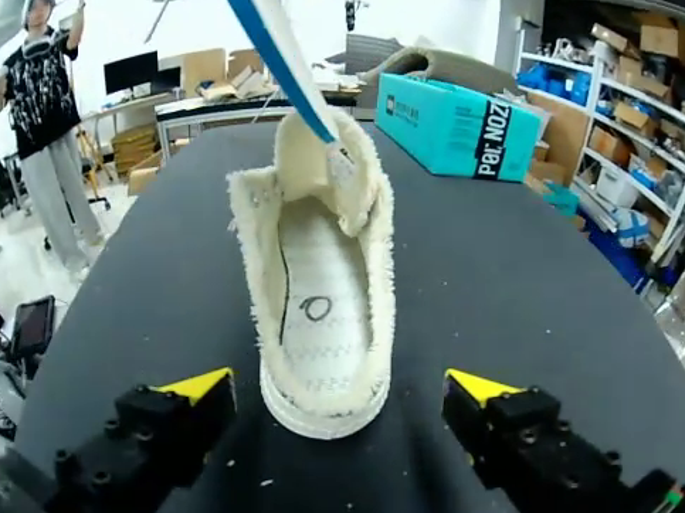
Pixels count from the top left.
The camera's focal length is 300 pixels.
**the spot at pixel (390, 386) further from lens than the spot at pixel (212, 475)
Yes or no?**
Yes

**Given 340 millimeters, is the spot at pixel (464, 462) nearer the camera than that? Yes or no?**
Yes

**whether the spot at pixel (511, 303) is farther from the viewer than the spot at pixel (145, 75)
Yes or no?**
No

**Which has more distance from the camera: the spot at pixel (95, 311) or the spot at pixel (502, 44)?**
The spot at pixel (502, 44)

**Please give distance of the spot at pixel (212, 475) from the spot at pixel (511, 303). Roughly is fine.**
Roughly 271 millimeters

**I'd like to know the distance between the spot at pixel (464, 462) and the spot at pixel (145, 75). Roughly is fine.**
Roughly 3434 millimeters

